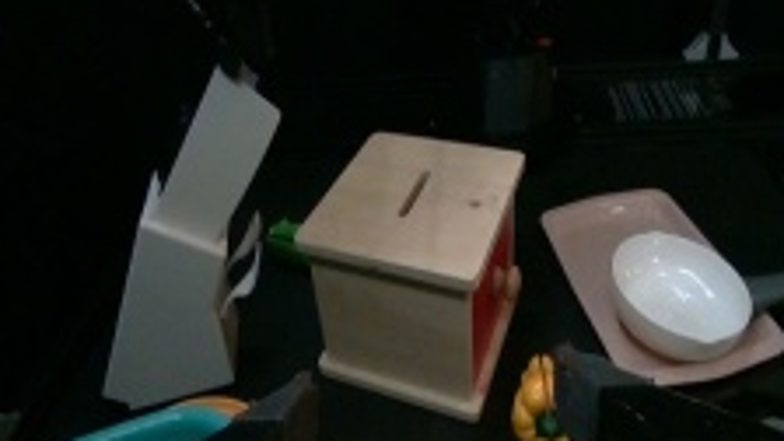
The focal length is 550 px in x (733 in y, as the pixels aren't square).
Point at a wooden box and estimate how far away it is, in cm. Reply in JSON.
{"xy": [414, 267], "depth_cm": 35.2}
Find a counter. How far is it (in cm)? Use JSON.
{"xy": [565, 166], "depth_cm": 61.1}
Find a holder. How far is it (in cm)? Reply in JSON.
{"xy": [176, 316], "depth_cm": 39.2}
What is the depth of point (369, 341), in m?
0.408
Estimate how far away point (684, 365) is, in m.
0.399
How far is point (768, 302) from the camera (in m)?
0.417
